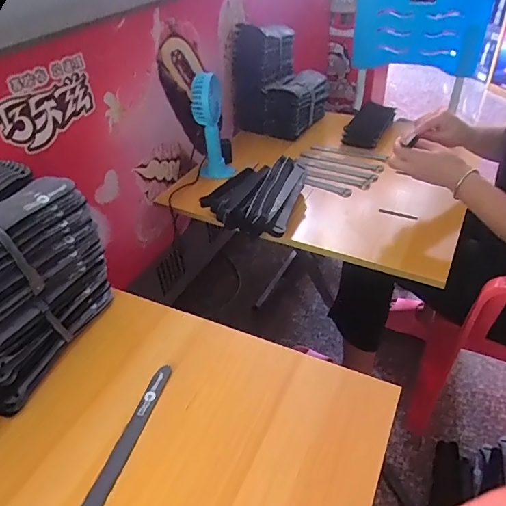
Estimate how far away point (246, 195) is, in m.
0.796
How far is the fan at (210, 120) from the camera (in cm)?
91.2
